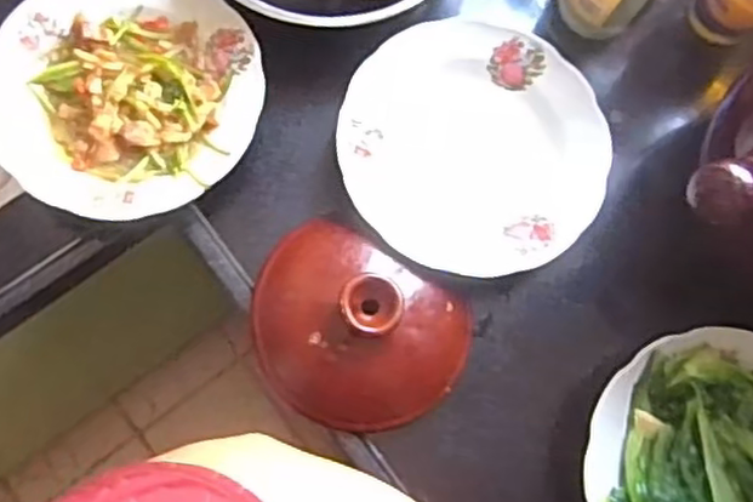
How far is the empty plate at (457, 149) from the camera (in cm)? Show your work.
Edge pixels: (335, 149), (613, 149)
Physical span ≈ 20.6 cm
Span in pixels = 613 − 335 = 278 px
Focal length ≈ 810 px
Depth = focal length × physical span / span in pixels = 810 × 20.6 / 278 = 60.0 cm
